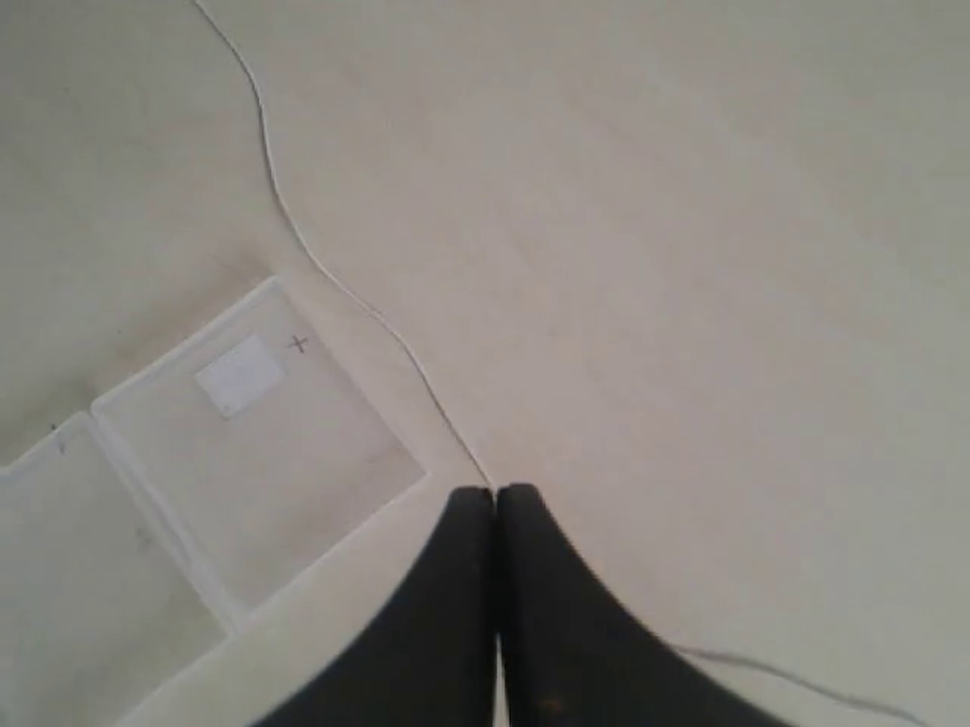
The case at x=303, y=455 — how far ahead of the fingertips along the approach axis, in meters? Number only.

0.179

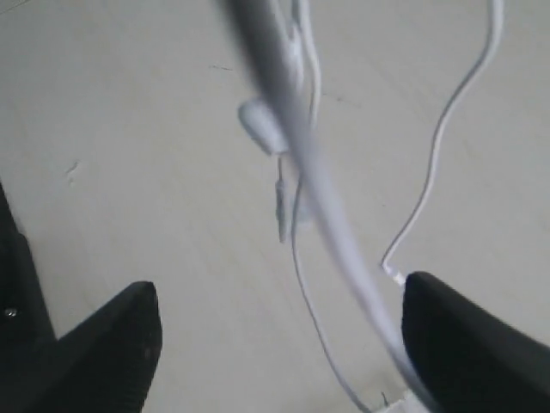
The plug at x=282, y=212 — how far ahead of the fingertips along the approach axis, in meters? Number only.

0.274

